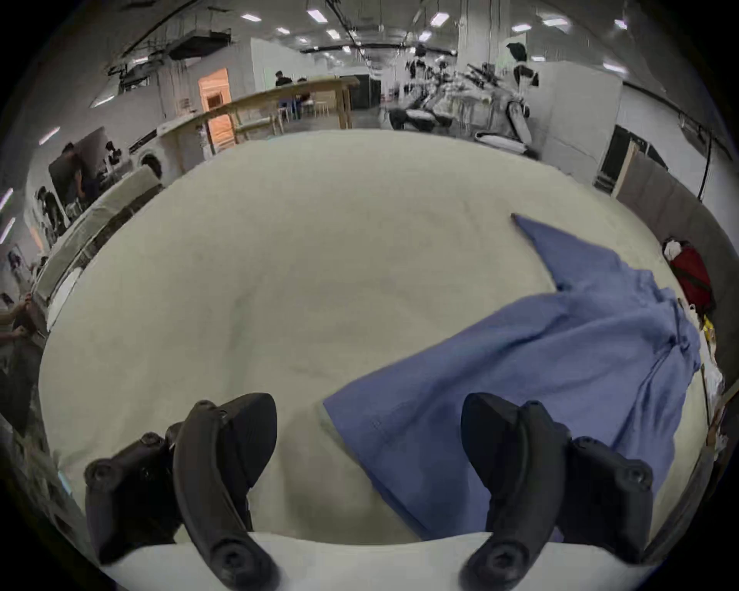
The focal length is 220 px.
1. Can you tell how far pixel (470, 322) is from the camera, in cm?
Around 14.5 cm.
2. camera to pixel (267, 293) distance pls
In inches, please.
Approximately 6.4 in.
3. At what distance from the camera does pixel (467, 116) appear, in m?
I'd estimate 2.791 m.
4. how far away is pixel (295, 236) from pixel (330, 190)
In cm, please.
11.7 cm
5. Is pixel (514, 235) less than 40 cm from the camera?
yes
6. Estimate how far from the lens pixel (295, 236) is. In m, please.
Its depth is about 0.211 m.
